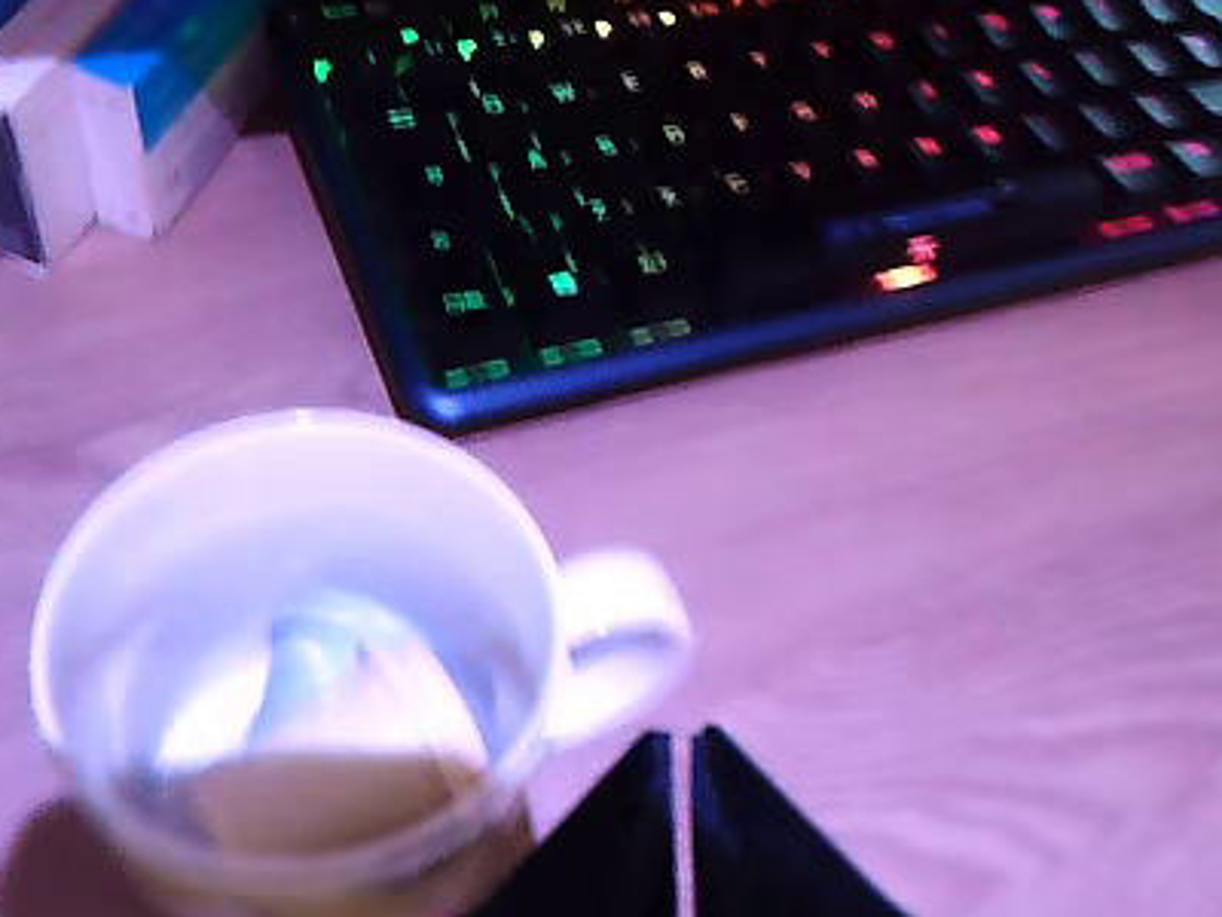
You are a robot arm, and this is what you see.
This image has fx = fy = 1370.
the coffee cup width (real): 8.2cm
